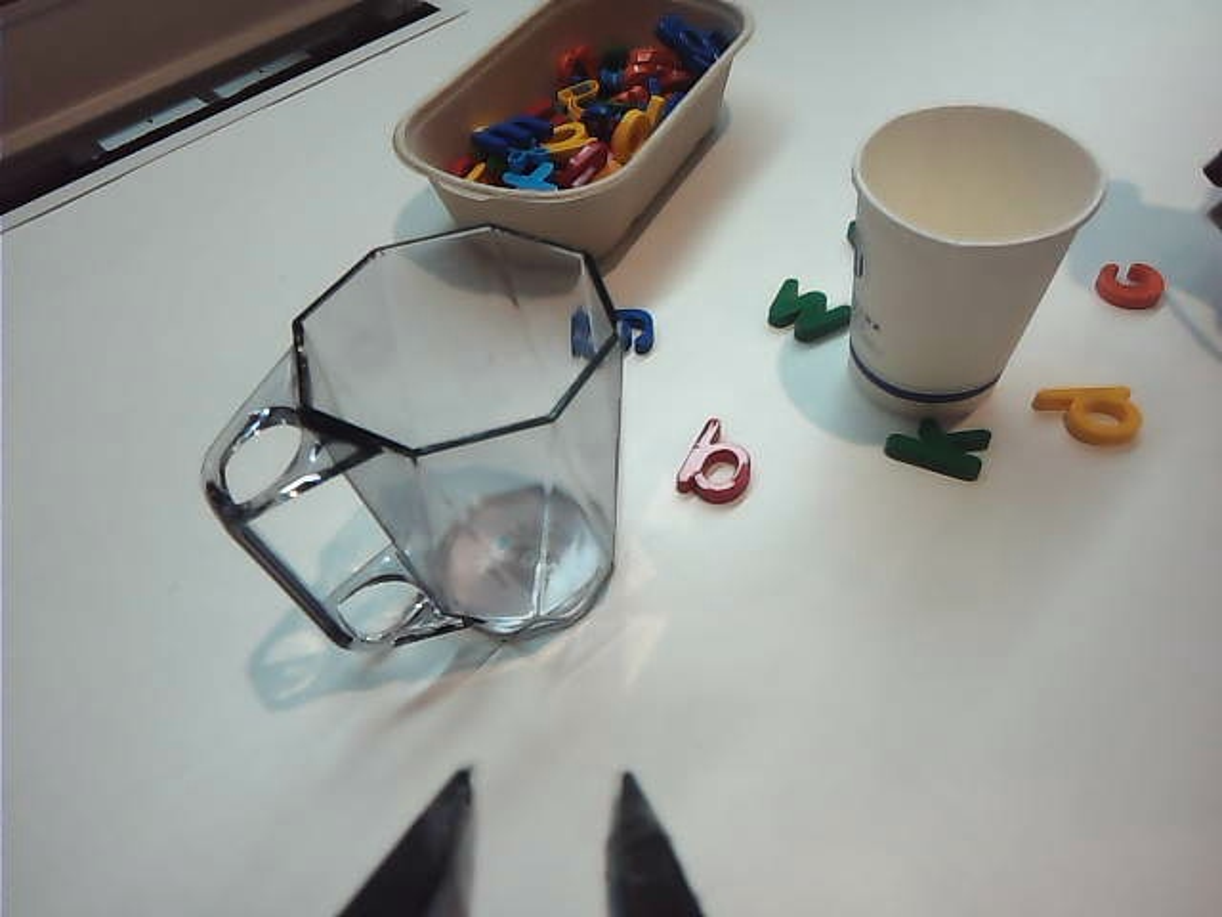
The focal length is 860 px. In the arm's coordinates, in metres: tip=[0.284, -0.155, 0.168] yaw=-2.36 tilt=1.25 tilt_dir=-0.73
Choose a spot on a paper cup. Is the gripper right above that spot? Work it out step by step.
Paper cup: pixel (963, 251)
Where the gripper would land: below the image
Error right in the image: about 0.093 m
Error up in the image: about 0.176 m
Image right, in the arm's axes = (cos(yaw), sin(yaw)) = (cos(-2.36), sin(-2.36)) = (-0.710, -0.704)
Image up, in the arm's axes = (-sin(yaw), cos(yaw)) = (0.704, -0.710)
Move = error right * image right + error up * image up = 0.093 * (-0.710, -0.704) + 0.176 * (0.704, -0.710) = (0.058, -0.190) m
New position = tip + move = (0.284, -0.155) + (0.058, -0.190) = (0.342, -0.345) m
Distance to move = sqrt(0.058^2 + (-0.190)^2) = 0.199 m
Lined up (within 0.02 m)? 0.199 >= 0.02, so no
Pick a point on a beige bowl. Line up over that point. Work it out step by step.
Beige bowl: pixel (629, 201)
Where the gripper would land: below the image
Error right in the image: about -0.009 m
Error up in the image: about 0.289 m
Image right, in the arm's axes = (cos(yaw), sin(yaw)) = (cos(-2.36), sin(-2.36)) = (-0.710, -0.704)
Image up, in the arm's axes = (-sin(yaw), cos(yaw)) = (0.704, -0.710)
Move = error right * image right + error up * image up = -0.009 * (-0.710, -0.704) + 0.289 * (0.704, -0.710) = (0.210, -0.199) m
New position = tip + move = (0.284, -0.155) + (0.210, -0.199) = (0.494, -0.354) m
Distance to move = sqrt(0.210^2 + (-0.199)^2) = 0.289 m
Lined up to begin with (within 0.02 m)? 0.289 >= 0.02, so no
